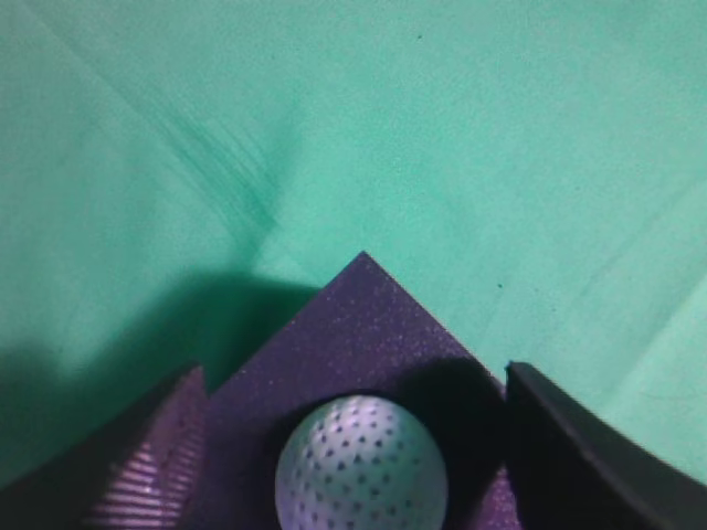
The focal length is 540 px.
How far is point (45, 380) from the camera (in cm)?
23.6
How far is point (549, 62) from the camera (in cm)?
25.7
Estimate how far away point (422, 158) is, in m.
0.249
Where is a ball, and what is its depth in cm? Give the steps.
Position in the image: (362, 464)
Edges: (278, 462), (443, 462)
Size in the image = 443 - 278 = 165 px
Physical size ≈ 3.8 cm
Distance = focal length × physical size / size in the image = 540 × 3.8 / 165 = 12.4 cm
